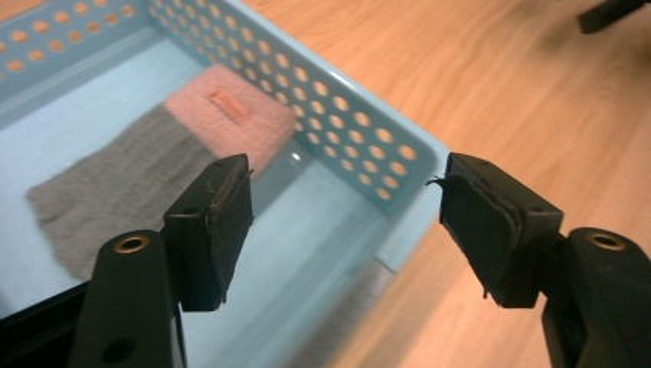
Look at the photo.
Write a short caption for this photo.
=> A robot gripper hovers over a blue plastic basket holding a grey and pink piece of fabric on a wooden surface.
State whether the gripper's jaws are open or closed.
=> The gripper's jaws are open, with a clear gap between them.
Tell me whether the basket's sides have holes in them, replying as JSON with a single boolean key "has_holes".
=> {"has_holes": true}
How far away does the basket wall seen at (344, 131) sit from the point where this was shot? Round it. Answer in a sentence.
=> Along the camera's viewing axis, the basket wall seen at (344, 131) is 20cm out.
